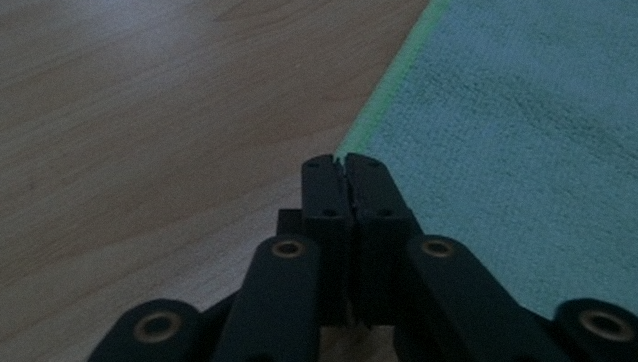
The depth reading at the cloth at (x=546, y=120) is 123 millimeters.
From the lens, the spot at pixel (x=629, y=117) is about 129 millimeters away.
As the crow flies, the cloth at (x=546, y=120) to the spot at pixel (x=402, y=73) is 47 millimeters.
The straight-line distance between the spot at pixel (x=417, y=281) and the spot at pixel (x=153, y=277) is 68 millimeters.
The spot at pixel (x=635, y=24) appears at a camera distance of 168 millimeters.
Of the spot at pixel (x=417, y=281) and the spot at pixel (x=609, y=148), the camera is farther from the spot at pixel (x=609, y=148).
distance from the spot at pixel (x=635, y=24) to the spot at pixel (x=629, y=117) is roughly 68 millimeters
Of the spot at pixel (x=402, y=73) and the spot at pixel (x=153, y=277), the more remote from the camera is the spot at pixel (x=402, y=73).
